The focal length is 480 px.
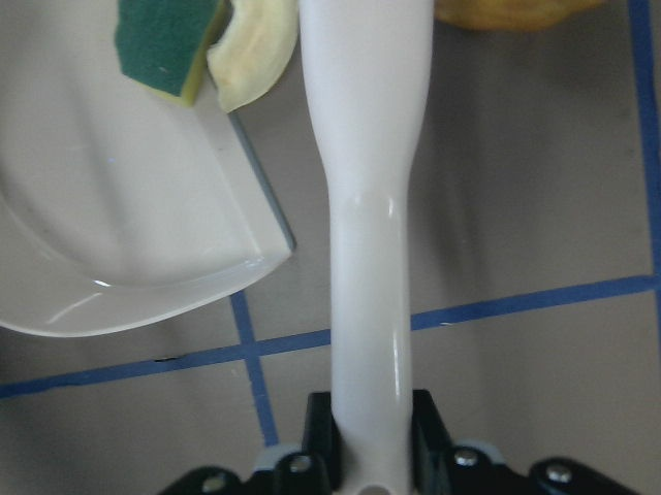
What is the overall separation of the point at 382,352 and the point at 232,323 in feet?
0.556

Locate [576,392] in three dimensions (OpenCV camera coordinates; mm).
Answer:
(142, 83, 278)

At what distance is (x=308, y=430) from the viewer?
0.132 metres

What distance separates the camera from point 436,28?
252 millimetres

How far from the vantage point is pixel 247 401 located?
0.996 feet

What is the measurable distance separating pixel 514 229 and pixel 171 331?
0.214 metres

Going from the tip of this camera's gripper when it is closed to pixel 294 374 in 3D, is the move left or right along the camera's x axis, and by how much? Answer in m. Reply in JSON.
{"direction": "left", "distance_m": 0.035}

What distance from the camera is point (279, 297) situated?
0.288m

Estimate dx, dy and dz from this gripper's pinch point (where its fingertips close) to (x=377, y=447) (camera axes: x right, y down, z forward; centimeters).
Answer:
(0.1, 0.1, -1.9)

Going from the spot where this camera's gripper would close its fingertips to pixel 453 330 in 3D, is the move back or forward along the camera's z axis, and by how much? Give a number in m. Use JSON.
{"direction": "forward", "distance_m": 0.119}

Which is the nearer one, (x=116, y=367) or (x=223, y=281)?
(x=223, y=281)

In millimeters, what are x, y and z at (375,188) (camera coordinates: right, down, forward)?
(13, -19, 148)

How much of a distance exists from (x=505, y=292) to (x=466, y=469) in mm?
179

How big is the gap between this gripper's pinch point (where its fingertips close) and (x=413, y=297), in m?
0.127

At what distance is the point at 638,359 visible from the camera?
10.65 inches

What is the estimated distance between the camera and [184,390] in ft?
1.008

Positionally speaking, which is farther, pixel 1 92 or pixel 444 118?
pixel 1 92

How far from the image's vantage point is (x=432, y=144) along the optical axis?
10.31 inches

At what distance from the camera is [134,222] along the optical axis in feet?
0.938

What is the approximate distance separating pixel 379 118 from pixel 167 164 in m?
0.169

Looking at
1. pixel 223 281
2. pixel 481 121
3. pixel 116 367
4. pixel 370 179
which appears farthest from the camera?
pixel 116 367

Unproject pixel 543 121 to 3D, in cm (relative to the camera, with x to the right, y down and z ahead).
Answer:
(11.2, -6.8, 25.3)

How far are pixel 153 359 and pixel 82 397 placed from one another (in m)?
0.060

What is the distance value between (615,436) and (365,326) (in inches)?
8.83

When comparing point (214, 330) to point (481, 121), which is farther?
point (214, 330)

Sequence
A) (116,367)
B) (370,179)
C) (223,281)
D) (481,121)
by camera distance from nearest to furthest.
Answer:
(370,179) < (481,121) < (223,281) < (116,367)

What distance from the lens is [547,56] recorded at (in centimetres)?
24.7
